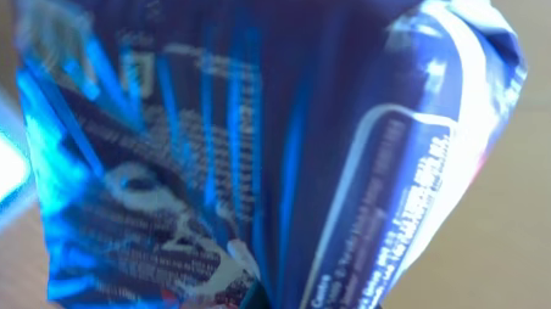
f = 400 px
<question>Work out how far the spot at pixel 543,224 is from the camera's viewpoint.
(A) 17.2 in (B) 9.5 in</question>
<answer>(B)</answer>
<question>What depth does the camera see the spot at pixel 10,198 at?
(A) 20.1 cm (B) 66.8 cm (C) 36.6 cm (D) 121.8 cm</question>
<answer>(A)</answer>
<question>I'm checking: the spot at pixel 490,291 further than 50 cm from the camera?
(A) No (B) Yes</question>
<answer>(A)</answer>
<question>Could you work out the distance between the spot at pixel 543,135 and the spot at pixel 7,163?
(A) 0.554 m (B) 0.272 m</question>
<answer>(B)</answer>
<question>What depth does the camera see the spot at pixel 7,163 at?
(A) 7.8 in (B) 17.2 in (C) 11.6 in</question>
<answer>(A)</answer>
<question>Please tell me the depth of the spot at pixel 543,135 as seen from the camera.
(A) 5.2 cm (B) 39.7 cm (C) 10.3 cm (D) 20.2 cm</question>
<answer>(D)</answer>
